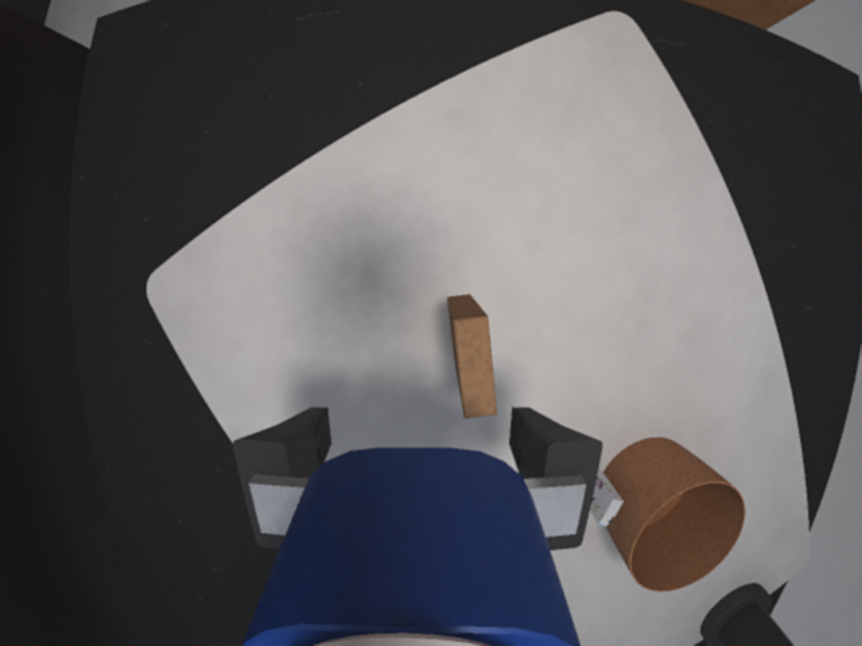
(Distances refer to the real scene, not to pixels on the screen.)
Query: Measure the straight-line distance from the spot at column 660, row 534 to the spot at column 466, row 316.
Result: 27 centimetres
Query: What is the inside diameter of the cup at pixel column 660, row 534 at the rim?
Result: 9 centimetres
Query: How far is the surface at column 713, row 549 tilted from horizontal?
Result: 90 degrees
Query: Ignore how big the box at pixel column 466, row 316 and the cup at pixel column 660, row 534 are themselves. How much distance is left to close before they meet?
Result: 13 centimetres
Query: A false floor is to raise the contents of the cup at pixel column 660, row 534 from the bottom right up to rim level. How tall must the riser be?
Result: 8 centimetres
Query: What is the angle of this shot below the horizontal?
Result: 81 degrees
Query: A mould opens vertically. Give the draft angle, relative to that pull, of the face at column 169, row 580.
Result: 90 degrees
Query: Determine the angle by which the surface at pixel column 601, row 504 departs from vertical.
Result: 1 degree
